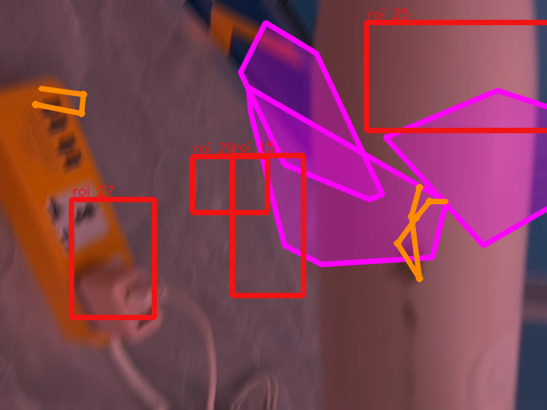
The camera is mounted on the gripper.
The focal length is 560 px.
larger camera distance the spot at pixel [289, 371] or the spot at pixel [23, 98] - The spot at pixel [289, 371].
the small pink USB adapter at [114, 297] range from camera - 374 mm.
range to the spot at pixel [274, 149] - 608 mm.
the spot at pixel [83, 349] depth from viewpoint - 442 mm.
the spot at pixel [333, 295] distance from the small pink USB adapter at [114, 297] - 332 mm.
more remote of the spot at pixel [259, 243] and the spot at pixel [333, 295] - The spot at pixel [259, 243].
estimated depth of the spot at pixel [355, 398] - 59 mm.
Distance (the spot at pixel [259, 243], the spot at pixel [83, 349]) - 196 mm.
